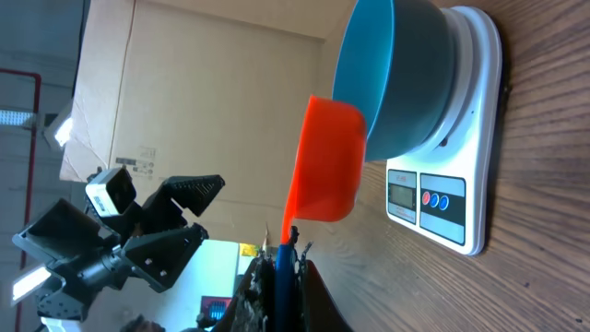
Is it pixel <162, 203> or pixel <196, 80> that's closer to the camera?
pixel <162, 203>
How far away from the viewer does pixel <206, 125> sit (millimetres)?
about 1061 millimetres
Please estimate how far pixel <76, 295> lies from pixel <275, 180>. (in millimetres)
about 788 millimetres
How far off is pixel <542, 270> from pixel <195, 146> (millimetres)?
about 1018 millimetres
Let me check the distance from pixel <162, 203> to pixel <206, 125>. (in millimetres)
about 709 millimetres
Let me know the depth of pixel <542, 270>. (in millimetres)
about 191 millimetres
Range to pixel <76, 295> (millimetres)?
about 373 millimetres
